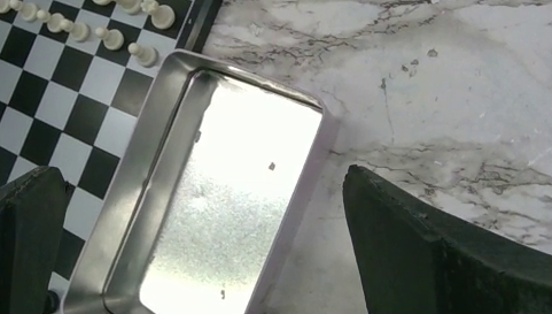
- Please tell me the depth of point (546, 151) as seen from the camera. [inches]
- 11.8 inches
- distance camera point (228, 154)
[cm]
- 34.6 centimetres
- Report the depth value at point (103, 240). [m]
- 0.336 metres
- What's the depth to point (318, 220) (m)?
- 0.328 metres
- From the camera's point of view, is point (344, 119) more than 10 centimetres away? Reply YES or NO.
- YES
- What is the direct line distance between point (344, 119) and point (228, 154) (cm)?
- 8.2 centimetres
